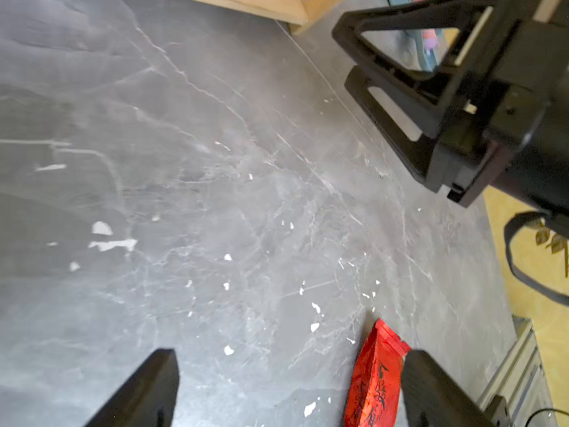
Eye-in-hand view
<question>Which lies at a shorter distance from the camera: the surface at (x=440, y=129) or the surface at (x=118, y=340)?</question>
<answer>I'd say the surface at (x=440, y=129).</answer>
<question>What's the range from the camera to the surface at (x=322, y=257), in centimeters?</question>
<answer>Roughly 29.8 centimetres.</answer>
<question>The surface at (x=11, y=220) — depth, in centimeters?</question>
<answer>It's roughly 16.1 centimetres from the lens.</answer>
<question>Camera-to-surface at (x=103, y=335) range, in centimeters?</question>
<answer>Roughly 18.2 centimetres.</answer>
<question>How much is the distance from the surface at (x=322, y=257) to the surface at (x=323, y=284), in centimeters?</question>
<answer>Roughly 2.1 centimetres in a straight line.</answer>
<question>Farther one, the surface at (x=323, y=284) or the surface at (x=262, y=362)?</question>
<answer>The surface at (x=323, y=284), it's more distant.</answer>
